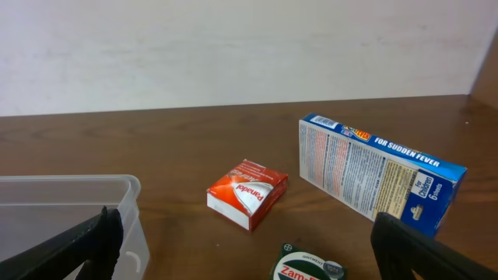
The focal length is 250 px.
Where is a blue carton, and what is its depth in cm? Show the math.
Pixel: (377, 173)
Endpoints: (299, 151), (449, 205)
Apparent size = sqrt((449 - 299)^2 + (205 - 151)^2) = 159 px
Physical size ≈ 16.9 cm
Distance from the camera = focal length * physical size / apparent size = 250 * 16.9 / 159 = 26.6 cm
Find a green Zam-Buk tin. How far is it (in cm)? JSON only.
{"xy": [306, 267], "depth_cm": 22.6}
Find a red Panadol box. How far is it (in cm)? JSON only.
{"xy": [248, 193], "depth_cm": 30.0}
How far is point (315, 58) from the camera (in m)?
0.571
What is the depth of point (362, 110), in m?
0.570
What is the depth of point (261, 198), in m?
0.294
